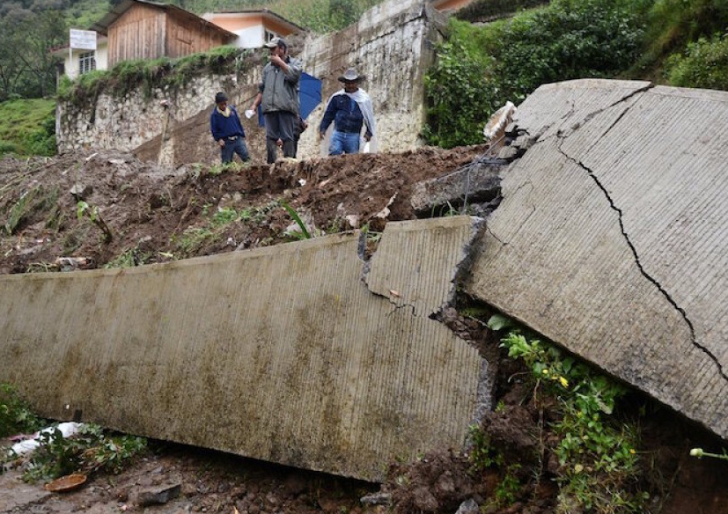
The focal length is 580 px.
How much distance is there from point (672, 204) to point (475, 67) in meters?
6.66

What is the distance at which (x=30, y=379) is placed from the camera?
14.3 feet

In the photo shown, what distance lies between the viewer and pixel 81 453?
11.3ft

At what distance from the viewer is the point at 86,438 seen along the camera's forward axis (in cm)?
364

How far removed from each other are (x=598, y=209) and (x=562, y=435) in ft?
3.23

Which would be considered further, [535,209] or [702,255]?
[535,209]

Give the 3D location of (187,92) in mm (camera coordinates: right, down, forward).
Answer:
(-4303, -4012, 14179)

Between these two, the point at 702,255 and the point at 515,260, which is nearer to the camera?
the point at 702,255

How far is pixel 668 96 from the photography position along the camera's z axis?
273 centimetres

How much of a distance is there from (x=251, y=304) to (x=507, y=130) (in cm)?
174

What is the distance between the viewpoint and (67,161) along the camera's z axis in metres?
7.80

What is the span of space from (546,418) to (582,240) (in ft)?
2.48

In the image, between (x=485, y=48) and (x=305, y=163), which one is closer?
(x=305, y=163)

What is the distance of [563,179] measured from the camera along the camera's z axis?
2708 mm

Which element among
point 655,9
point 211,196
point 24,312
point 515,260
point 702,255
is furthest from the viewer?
point 655,9

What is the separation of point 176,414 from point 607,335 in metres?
2.40

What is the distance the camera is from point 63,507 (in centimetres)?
300

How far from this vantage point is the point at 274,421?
9.30 feet

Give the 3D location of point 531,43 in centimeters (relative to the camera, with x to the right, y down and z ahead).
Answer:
(251, -320, 870)

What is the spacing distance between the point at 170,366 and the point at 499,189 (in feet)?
7.14

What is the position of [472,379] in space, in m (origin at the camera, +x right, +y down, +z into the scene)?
(0.43, 0.49, 2.32)

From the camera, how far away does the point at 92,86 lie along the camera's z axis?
1664 centimetres

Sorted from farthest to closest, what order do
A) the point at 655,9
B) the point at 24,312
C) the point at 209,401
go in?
the point at 655,9
the point at 24,312
the point at 209,401
